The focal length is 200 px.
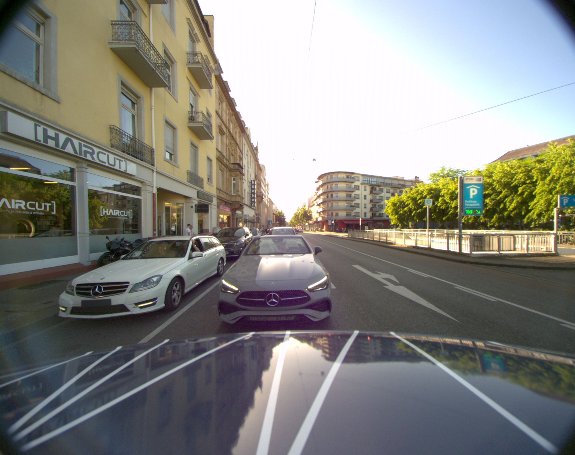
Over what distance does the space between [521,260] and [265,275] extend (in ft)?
40.3

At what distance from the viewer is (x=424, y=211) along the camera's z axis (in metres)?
28.1

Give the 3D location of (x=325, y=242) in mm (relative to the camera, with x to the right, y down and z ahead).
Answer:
(3782, 1335, 20947)

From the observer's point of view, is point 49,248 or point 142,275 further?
point 49,248

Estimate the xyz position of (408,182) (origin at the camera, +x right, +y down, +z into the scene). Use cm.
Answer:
(4313, -1684, 7297)

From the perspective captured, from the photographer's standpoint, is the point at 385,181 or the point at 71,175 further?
the point at 385,181

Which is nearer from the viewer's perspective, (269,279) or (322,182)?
(269,279)

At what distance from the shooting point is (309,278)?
3281mm

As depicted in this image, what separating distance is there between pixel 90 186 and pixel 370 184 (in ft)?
225

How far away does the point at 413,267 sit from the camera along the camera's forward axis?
8.36m

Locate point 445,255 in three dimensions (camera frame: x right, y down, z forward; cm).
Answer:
(835, 139, 1073)

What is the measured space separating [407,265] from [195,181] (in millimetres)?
14277

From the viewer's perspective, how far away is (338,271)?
7.49 m

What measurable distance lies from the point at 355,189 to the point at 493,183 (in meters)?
42.8

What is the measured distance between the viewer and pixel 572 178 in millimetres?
12455

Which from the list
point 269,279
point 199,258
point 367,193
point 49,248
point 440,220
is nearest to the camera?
point 269,279

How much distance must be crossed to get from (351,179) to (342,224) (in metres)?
13.8

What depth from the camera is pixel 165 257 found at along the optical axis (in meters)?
5.58

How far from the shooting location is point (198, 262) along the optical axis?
15.9ft

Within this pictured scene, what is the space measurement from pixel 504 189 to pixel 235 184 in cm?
2622

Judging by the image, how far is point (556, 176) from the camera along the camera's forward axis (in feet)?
44.3

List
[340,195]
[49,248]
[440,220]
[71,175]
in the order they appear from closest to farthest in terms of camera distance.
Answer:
1. [49,248]
2. [71,175]
3. [440,220]
4. [340,195]

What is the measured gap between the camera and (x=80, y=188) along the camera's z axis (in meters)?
6.60
